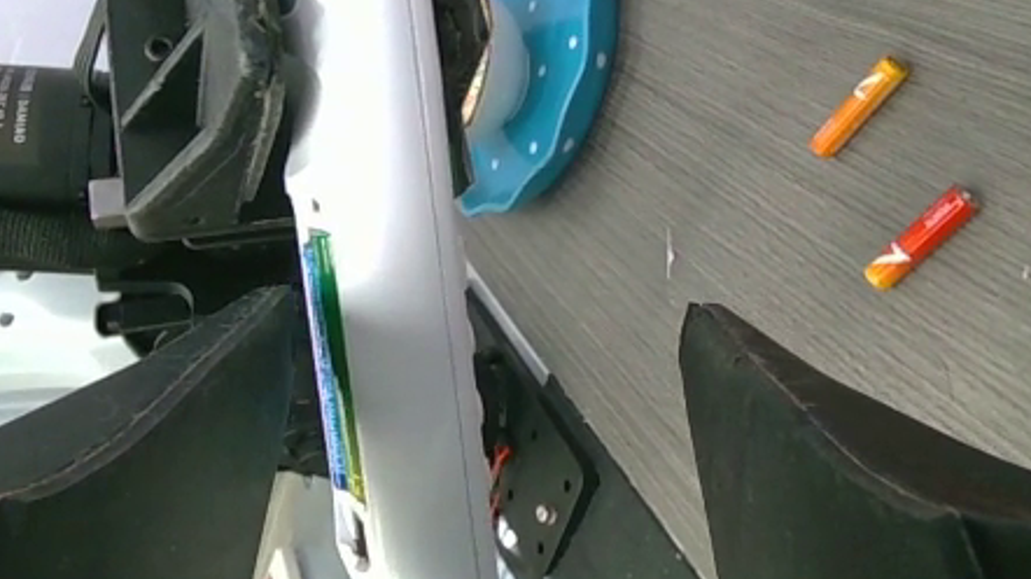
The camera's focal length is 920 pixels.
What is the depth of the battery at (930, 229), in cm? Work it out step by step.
True size: about 4.2 cm
Endpoints: (873, 283), (969, 194)
Apparent size = sqrt((969 - 873)^2 + (283 - 194)^2) = 131 px
Depth = focal length * true size / apparent size = 920 * 4.2 / 131 = 29.5 cm
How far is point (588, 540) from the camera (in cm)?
43.7
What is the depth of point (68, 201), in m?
0.27
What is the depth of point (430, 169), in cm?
13.1
